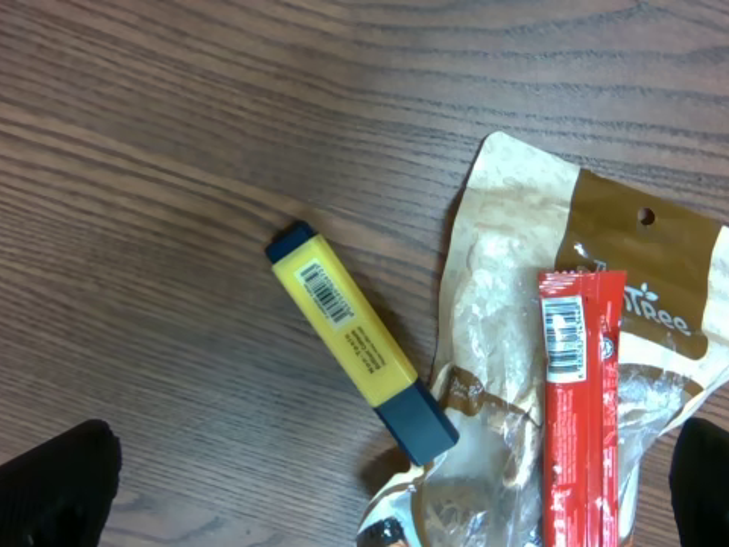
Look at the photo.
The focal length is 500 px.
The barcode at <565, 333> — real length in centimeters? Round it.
close to 3cm
